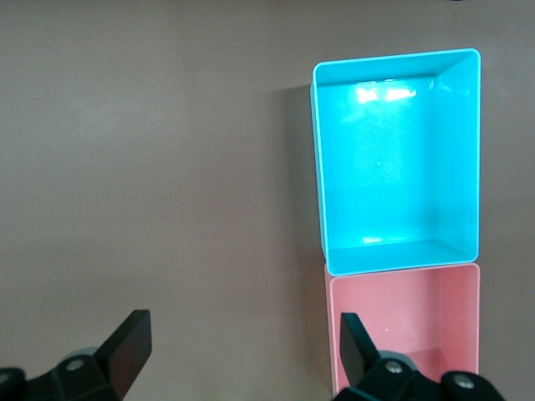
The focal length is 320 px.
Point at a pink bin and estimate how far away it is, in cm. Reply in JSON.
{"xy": [419, 313], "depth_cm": 62.0}
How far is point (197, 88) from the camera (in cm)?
55.5
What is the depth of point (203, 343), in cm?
62.7
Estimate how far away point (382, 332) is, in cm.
62.5
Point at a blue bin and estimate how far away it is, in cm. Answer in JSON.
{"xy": [396, 117], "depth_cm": 56.7}
